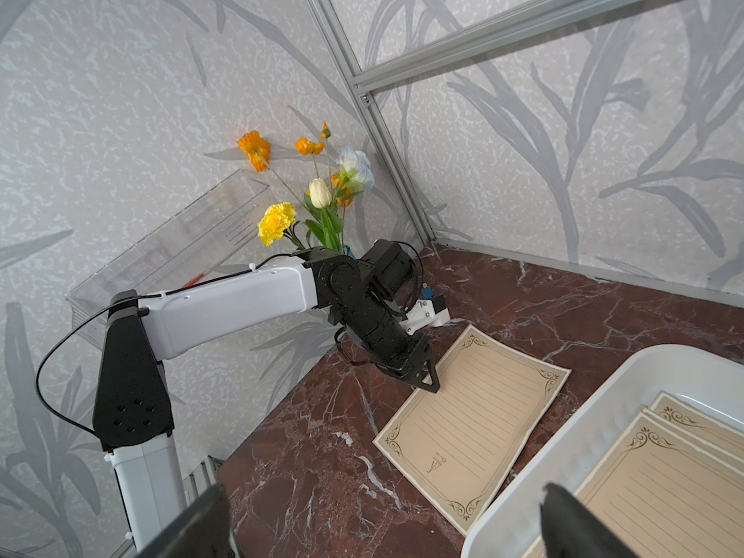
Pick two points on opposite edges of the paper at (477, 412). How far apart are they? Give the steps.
True span ≈ 25.3 cm
Edge pixels: (418, 488), (524, 354)
Span in the image = √((524 - 418)² + (488 - 354)²) = 171 px
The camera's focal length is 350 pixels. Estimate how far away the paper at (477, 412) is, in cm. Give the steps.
Depth = focal length × true span / span in the image = 350 × 25.3 / 171 = 51.8 cm
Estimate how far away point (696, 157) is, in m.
0.429
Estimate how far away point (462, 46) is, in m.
0.525
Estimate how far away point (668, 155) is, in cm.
44.9
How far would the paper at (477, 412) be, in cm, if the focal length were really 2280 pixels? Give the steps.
Depth = focal length × true span / span in the image = 2280 × 25.3 / 171 = 337.3 cm
